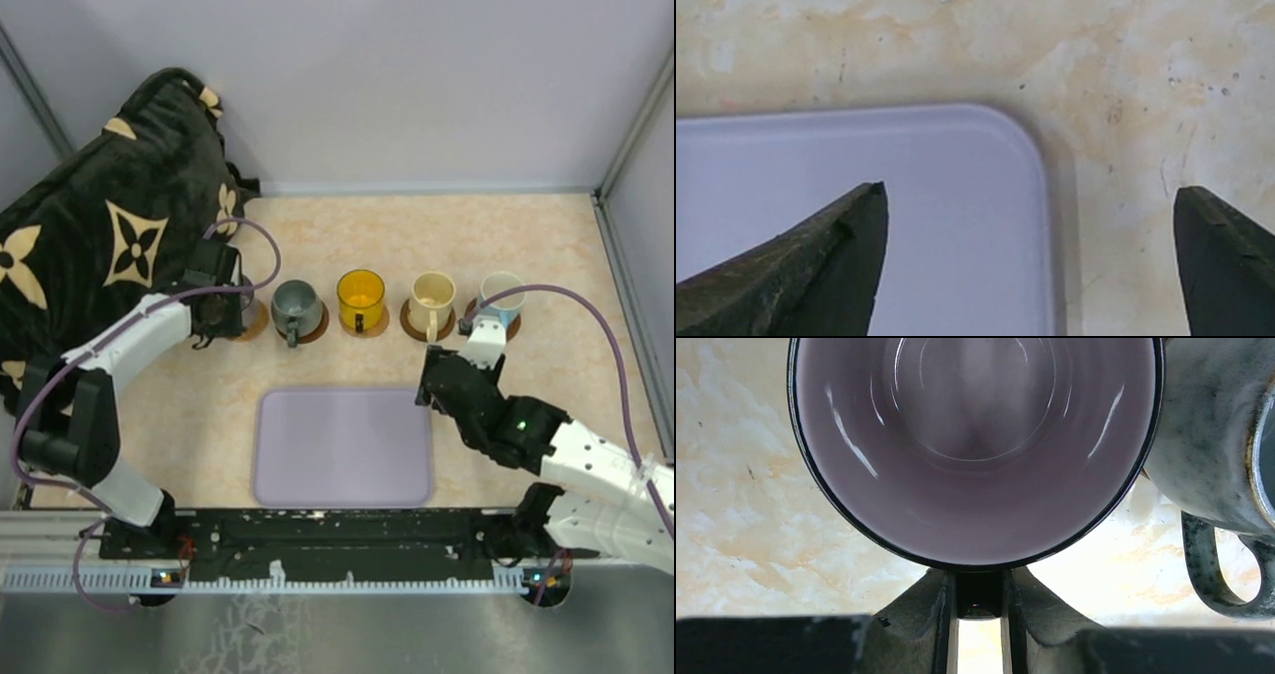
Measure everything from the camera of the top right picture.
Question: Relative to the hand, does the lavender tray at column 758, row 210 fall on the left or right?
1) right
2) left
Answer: 2

